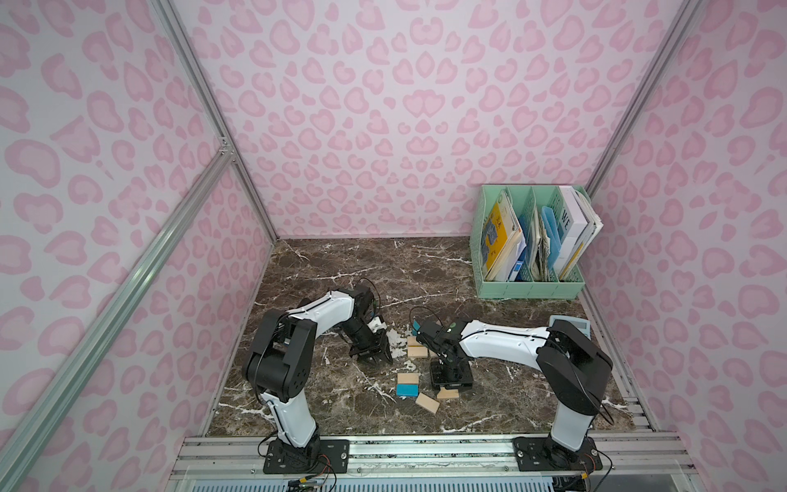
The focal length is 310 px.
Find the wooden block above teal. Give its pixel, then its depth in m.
(403, 378), 0.868 m
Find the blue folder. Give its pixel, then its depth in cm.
(552, 230), 90.4 cm
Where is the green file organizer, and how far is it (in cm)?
(531, 240), 94.0 cm
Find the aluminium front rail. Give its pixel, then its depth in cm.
(628, 458), 74.5 cm
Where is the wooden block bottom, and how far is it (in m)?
(430, 404), 0.823 m
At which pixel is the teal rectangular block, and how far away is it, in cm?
(402, 389), 85.5 cm
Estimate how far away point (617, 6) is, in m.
0.72
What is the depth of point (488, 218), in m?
1.10
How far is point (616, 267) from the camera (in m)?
1.01
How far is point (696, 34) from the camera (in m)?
0.72
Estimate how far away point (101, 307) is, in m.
0.57
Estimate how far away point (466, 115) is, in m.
0.92
